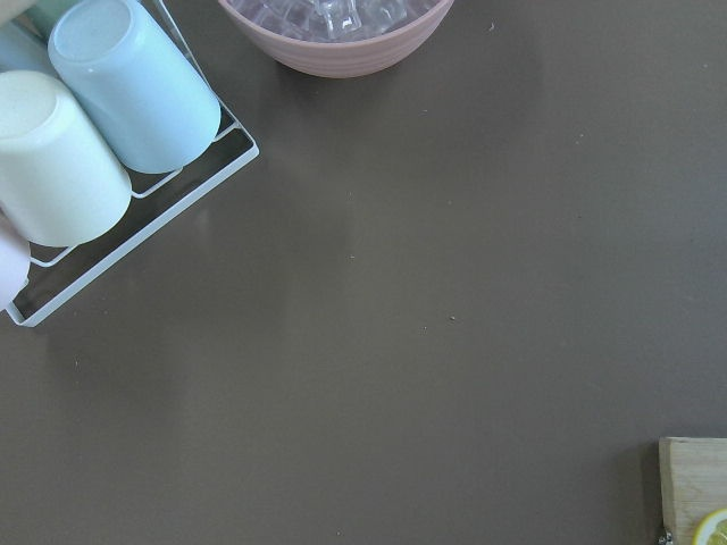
point (199,377) distance from lens ... 394 mm
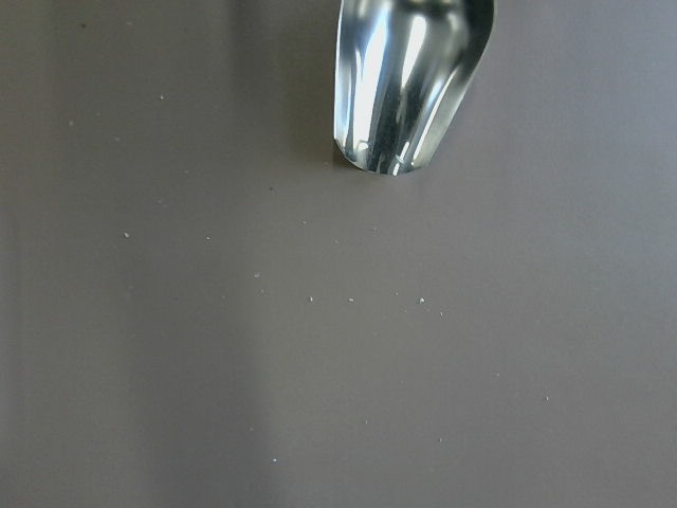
point (661,205) distance from lens ... 362 mm
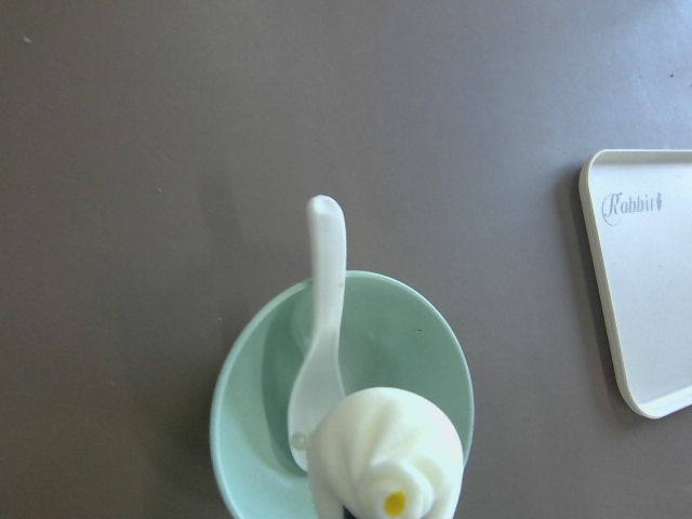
point (38,359) distance from lens ... 228 mm
